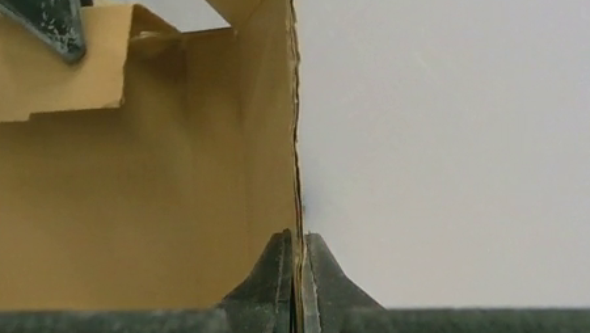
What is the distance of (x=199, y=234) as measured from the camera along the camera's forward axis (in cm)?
37.7

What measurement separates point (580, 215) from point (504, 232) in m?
0.076

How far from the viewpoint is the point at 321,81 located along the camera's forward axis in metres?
0.648

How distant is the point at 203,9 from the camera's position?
0.720 metres

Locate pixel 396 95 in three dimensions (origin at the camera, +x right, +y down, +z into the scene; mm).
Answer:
(107, -76, 595)

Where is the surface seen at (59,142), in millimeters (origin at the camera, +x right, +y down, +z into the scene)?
(-151, -16, 367)

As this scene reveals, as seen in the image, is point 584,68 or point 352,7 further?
point 352,7

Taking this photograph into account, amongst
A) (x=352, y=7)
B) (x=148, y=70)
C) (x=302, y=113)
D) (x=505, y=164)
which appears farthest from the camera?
(x=302, y=113)

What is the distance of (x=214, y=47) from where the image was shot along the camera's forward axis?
1.194ft

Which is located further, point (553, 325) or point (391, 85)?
point (391, 85)

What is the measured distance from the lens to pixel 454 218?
1.974ft

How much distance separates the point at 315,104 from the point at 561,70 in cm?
27.5

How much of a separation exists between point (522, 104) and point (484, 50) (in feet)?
0.199

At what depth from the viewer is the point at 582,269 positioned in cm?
53.4

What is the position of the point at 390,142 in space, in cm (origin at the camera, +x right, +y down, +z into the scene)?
(10.4, -2.7, 61.9)

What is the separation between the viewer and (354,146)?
2.134ft

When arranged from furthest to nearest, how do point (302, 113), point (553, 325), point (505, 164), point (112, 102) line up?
point (302, 113), point (505, 164), point (112, 102), point (553, 325)

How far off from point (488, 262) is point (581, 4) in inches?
10.74

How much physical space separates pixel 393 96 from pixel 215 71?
0.280m

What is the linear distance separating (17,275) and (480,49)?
42.3cm

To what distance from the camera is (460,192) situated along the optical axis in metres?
0.587

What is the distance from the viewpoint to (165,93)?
367 millimetres

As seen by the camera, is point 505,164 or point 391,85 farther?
point 391,85
